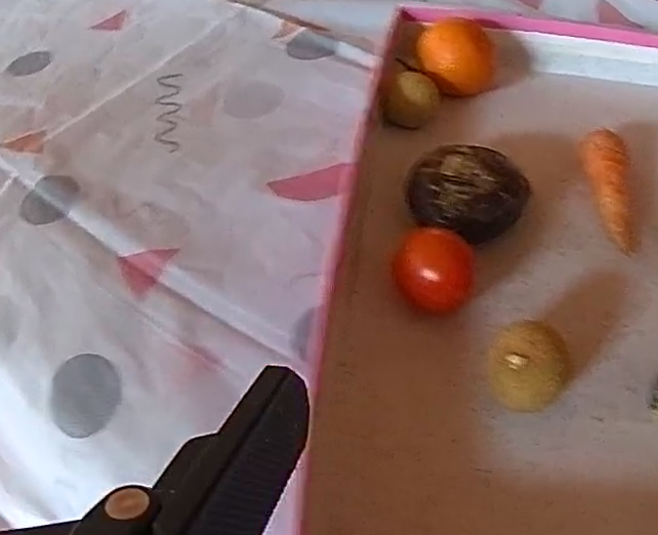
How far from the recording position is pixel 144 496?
0.084m

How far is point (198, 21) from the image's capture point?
1.216ft

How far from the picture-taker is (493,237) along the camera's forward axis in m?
0.226

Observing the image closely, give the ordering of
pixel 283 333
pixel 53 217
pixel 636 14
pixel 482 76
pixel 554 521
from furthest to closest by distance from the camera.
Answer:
1. pixel 636 14
2. pixel 482 76
3. pixel 53 217
4. pixel 283 333
5. pixel 554 521

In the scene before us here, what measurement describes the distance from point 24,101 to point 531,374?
30.3cm

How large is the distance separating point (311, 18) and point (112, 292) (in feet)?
0.717

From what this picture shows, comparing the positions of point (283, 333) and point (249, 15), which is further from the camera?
point (249, 15)

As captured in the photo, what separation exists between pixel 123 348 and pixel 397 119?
15.6cm

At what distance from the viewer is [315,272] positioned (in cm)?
23.5

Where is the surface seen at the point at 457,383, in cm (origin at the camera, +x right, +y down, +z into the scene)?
(4.0, 3.8, 19.8)

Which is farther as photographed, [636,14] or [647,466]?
[636,14]

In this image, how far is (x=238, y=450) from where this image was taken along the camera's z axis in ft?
0.306

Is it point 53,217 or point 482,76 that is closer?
point 53,217

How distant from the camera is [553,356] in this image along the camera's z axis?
177 mm

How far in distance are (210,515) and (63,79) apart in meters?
0.321

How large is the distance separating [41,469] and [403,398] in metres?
0.128

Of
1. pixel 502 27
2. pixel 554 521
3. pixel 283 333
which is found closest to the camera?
pixel 554 521

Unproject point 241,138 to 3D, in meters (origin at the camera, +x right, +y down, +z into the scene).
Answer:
(-0.043, -0.058, 0.291)

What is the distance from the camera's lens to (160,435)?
196 millimetres

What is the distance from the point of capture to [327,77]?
32.3 centimetres

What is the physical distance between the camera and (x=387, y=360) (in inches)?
8.11

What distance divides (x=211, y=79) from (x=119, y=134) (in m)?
0.062

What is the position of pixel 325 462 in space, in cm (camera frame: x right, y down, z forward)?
(-0.3, 5.8, 18.4)
